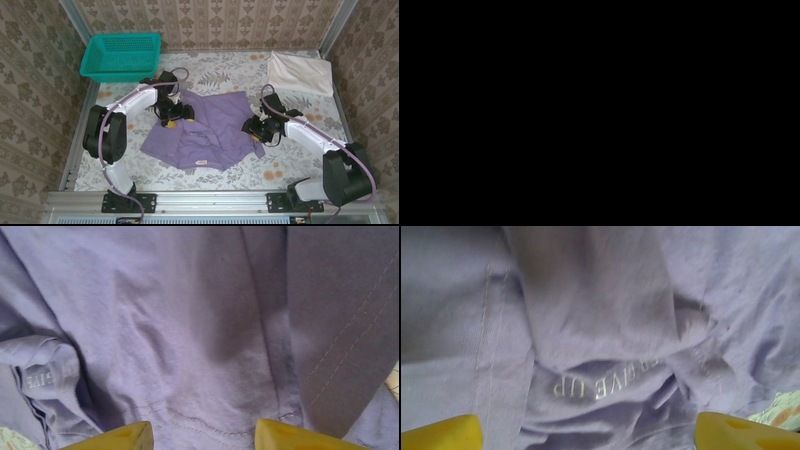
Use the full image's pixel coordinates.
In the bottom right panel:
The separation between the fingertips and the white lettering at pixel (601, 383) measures 73 millimetres.
